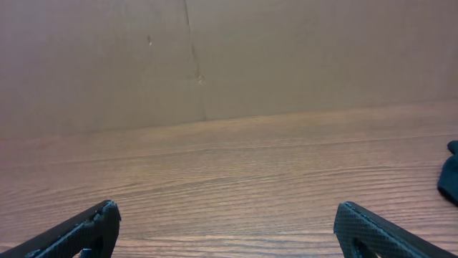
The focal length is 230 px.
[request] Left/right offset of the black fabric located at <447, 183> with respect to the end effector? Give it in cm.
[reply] 30.6 centimeters right.
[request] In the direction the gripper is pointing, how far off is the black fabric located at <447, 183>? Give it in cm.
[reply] About 19.0 centimeters.
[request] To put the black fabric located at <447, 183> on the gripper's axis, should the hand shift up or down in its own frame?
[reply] Down.
